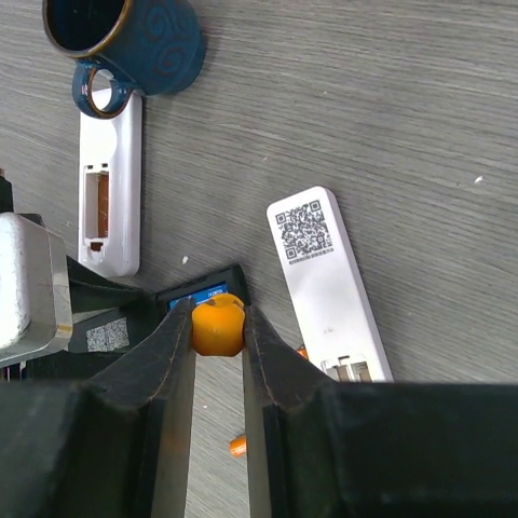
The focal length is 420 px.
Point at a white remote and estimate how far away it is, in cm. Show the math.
Position in the image: (323, 275)
Edges: (293, 302), (362, 281)
Size in the image = √((362 − 293)² + (302 − 281)²) = 72 px
Actual size ≈ 3.7 cm
Distance = focal length × actual size ÷ size in the image = 420 × 3.7 ÷ 72 = 21.6 cm
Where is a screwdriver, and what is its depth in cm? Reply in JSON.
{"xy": [217, 327], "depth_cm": 12.0}
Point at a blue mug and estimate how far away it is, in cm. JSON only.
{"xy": [123, 37], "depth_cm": 20.9}
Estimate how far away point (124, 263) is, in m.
0.284
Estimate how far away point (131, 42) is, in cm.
21.5
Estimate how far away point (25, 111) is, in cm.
35.6
